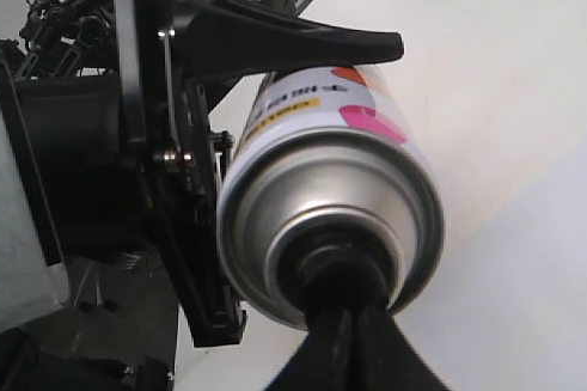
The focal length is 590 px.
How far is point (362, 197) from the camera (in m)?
0.134
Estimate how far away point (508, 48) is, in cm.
43.4
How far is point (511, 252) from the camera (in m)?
0.323
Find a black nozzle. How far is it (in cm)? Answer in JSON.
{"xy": [336, 267], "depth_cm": 12.4}
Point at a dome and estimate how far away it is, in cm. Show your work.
Position in the image: (323, 208)
Opposite edges: (218, 212), (431, 176)
Span in pixels = √((431 − 218)² + (212 − 176)²) = 216 px
Real span ≈ 5.2 cm
Distance = focal length × real span / span in pixels = 590 × 5.2 / 216 = 14.2 cm
